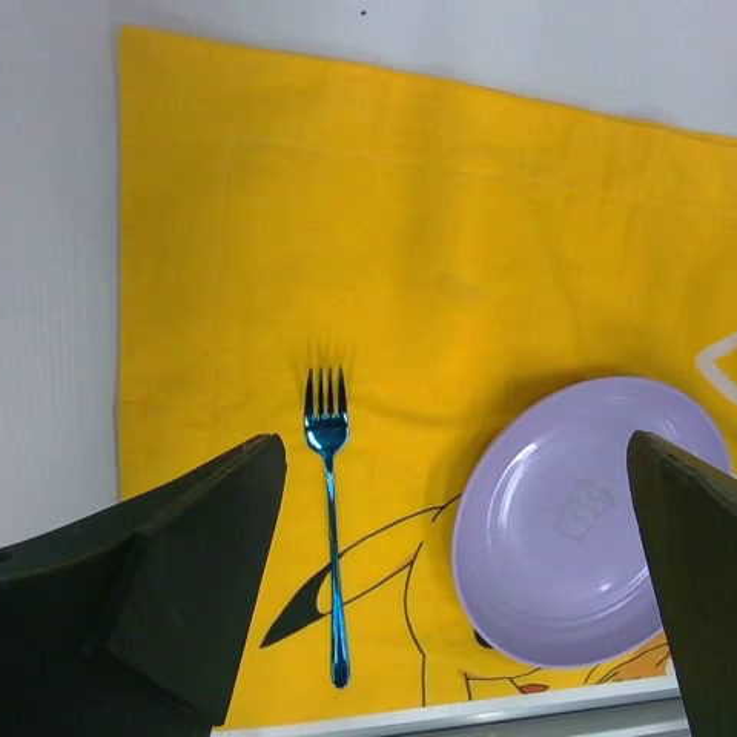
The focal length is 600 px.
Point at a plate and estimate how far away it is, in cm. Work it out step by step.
Position in the image: (550, 564)
Opposite edges: (520, 659), (638, 378)
Apparent size = √((638 − 520)² + (659 − 378)²) = 305 px
Actual size ≈ 19.5 cm
Distance from the camera = focal length × actual size ÷ apparent size = 600 × 19.5 ÷ 305 = 38.4 cm
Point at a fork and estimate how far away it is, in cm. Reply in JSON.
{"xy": [327, 426], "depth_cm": 33.4}
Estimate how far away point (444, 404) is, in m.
0.352
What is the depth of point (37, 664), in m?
0.064
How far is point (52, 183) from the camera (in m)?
0.271
